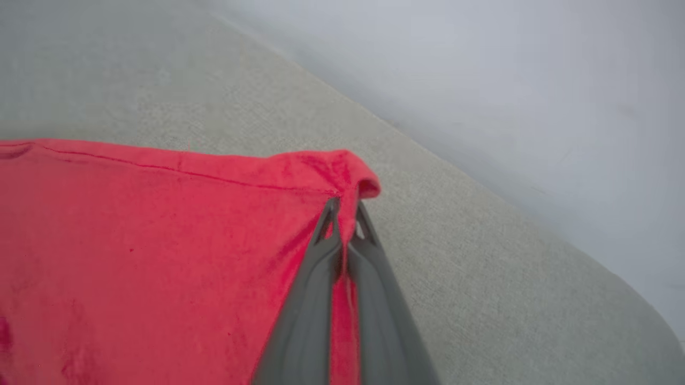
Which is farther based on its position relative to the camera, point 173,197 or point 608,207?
point 608,207

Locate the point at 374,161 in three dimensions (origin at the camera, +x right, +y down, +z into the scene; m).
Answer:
(0.036, -0.029, 0.282)

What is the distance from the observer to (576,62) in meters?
0.288

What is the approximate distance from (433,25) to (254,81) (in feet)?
0.827

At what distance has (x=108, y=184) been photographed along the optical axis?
21.7 cm

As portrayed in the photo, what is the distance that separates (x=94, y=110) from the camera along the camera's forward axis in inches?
10.22

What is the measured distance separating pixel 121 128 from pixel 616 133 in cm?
56.8

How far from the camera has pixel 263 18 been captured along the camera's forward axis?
522 millimetres

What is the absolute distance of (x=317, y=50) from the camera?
0.500m

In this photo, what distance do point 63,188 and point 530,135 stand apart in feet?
1.793

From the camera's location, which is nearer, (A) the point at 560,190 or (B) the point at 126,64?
(B) the point at 126,64

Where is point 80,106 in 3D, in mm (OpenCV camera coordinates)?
(-271, -85, 259)

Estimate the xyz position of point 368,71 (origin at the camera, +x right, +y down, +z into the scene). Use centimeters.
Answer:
(5.1, -21.0, 46.8)

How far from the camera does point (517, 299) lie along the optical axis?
0.236 meters

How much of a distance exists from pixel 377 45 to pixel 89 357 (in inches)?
19.15

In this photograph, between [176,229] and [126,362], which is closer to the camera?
[126,362]

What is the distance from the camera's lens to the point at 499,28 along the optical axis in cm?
31.0

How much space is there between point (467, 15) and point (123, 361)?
472 millimetres

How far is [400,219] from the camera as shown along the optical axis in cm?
25.3

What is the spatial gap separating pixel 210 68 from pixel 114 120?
0.118 meters

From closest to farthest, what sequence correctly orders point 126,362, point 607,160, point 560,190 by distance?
point 126,362 → point 607,160 → point 560,190

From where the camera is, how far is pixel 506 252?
0.845 ft

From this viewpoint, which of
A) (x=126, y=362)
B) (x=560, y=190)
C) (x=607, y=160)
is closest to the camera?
(x=126, y=362)
